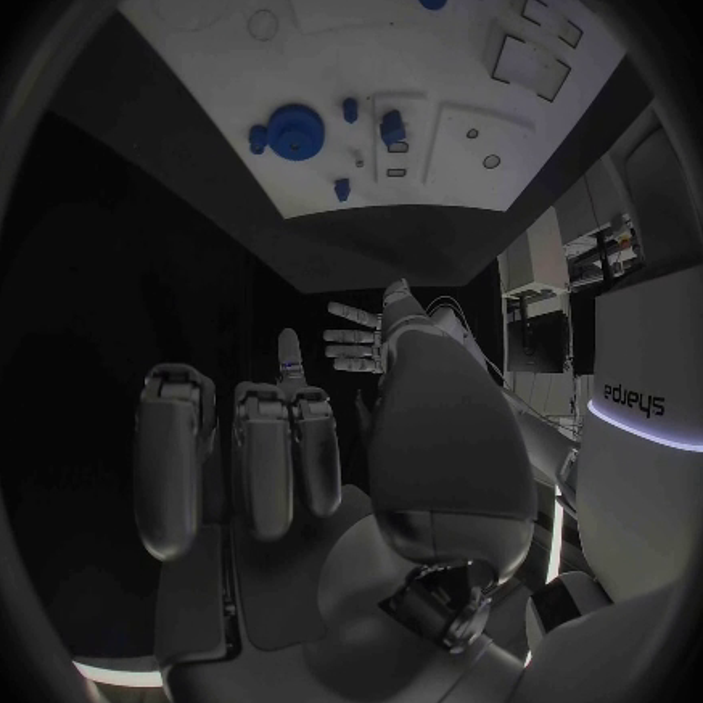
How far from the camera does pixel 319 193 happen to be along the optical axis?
0.288 m

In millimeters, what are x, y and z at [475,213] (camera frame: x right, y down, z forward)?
(215, -193, 315)

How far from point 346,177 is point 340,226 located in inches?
4.61

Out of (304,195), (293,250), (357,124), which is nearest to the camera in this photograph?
(357,124)

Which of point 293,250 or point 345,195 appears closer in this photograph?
point 345,195

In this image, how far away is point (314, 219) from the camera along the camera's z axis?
35.2 cm

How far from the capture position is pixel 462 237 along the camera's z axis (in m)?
0.393

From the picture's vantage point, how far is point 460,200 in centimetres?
28.6

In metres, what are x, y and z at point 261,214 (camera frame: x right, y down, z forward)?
(-0.150, -0.188, 0.321)

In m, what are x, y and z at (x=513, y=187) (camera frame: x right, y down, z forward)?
(0.237, -0.192, 0.232)

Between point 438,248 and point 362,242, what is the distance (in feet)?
0.566

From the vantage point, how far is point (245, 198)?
0.907ft

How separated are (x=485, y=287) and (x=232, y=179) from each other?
60.45 inches

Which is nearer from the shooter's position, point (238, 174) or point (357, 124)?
point (357, 124)

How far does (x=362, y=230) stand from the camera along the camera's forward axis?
1.294ft

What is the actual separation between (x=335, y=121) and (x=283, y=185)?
4.51 inches

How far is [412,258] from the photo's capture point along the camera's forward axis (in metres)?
0.500

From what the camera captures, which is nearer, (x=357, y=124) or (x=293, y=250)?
(x=357, y=124)

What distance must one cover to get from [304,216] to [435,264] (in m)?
0.349

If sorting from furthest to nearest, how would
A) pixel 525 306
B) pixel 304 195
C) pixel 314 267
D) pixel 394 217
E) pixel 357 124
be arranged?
pixel 525 306 > pixel 314 267 > pixel 394 217 > pixel 304 195 > pixel 357 124

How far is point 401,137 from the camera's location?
6.49 inches

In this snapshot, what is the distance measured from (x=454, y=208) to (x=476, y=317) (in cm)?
122.7

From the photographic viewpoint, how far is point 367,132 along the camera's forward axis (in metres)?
0.193
